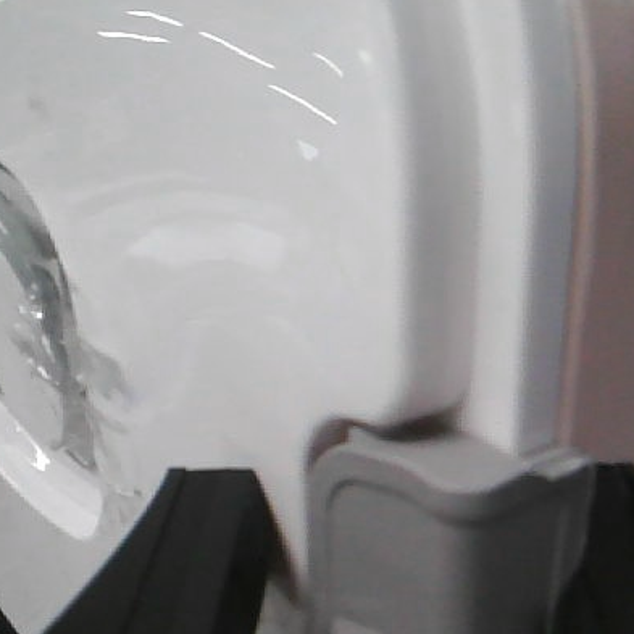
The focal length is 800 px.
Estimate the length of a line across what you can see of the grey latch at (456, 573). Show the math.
Actual size ~ 3.3 cm
Edges: (312, 573), (571, 573)
Apparent size = 571 - 312 = 259 px
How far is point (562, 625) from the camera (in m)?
0.093
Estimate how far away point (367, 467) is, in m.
0.091
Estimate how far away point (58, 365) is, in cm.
16.4
